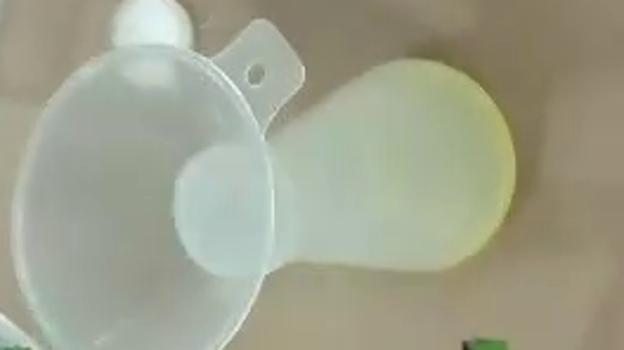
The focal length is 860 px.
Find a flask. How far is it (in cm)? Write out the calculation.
Location: (403, 169)
Edge pixels: (391, 62), (395, 270)
Apparent size = sqrt((395 - 391)^2 + (270 - 62)^2) = 208 px
Real size ≈ 10.8 cm
Depth = focal length * real size / apparent size = 860 * 10.8 / 208 = 44.7 cm
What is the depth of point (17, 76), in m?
0.61
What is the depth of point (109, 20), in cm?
54.6
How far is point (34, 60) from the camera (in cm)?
59.5
